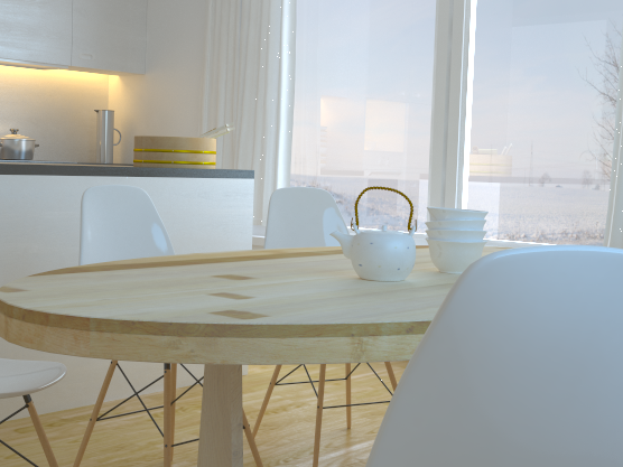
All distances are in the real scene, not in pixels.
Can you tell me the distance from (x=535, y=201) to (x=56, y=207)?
7.73 feet

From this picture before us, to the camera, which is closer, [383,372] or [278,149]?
[383,372]

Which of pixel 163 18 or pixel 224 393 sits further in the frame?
pixel 163 18

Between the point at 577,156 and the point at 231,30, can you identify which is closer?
the point at 577,156

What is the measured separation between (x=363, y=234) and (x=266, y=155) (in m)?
3.55

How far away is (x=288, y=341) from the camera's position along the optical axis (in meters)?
1.59

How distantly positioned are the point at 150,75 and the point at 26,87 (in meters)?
0.81

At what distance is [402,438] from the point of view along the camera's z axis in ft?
3.78

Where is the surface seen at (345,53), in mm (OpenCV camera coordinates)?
(191, -1017, 5596)

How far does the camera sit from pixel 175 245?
4202 millimetres

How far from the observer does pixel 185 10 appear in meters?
6.30

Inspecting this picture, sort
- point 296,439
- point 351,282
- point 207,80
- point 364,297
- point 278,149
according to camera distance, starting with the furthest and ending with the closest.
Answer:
1. point 207,80
2. point 278,149
3. point 296,439
4. point 351,282
5. point 364,297

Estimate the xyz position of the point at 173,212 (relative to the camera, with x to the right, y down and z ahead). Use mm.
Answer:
(-587, -90, 4177)

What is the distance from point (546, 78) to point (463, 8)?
0.59m

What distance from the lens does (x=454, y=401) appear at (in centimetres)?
114

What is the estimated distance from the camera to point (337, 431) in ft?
12.1

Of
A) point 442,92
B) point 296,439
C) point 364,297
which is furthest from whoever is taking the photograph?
point 442,92

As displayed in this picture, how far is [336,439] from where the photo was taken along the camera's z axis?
3.58 metres

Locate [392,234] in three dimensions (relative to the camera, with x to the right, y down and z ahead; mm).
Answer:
(180, 2, 2214)

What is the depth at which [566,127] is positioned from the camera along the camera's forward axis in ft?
15.6

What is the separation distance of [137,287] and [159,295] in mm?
118

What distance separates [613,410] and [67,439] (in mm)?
2566

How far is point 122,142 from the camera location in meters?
6.74
